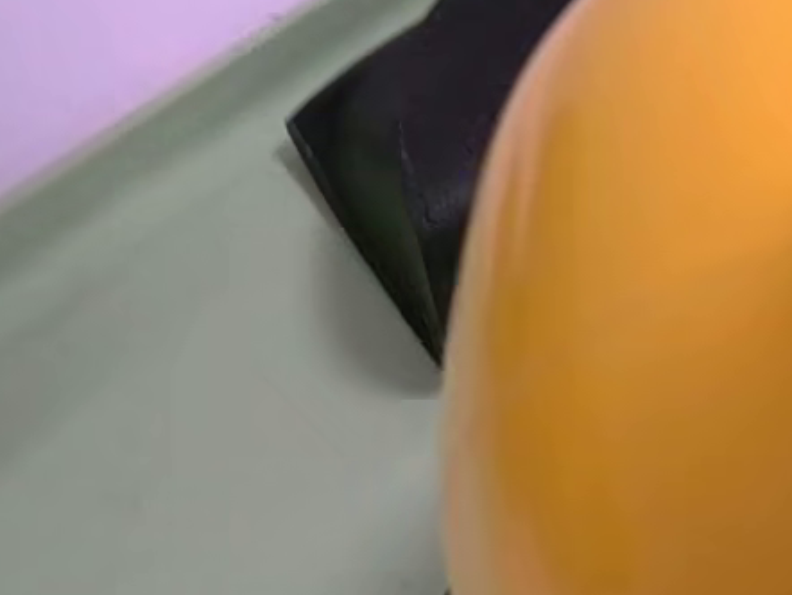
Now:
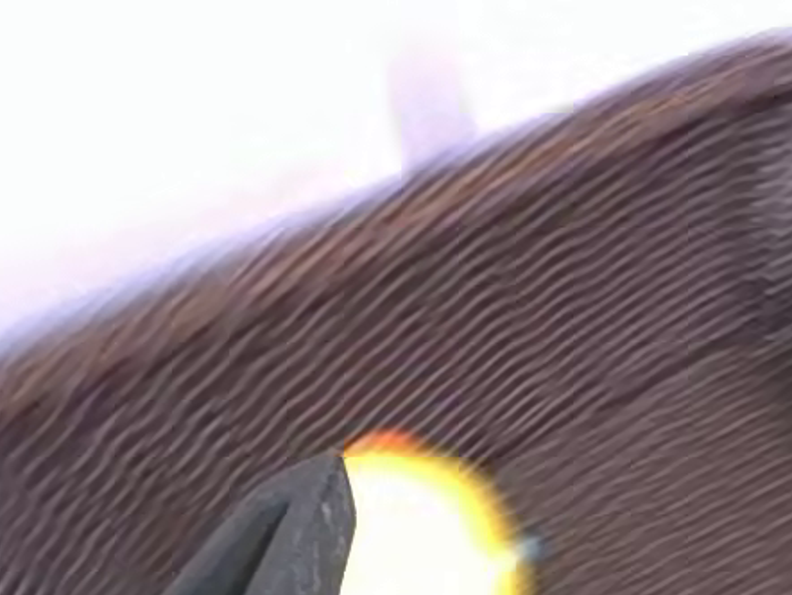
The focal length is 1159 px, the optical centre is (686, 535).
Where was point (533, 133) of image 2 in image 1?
out of view
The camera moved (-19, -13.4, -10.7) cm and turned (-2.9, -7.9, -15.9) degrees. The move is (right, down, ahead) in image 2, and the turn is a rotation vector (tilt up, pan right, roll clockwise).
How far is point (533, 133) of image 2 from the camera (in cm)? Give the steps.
Match in image 1: out of view, so can't triangulate
Depth ~ 28.5 cm
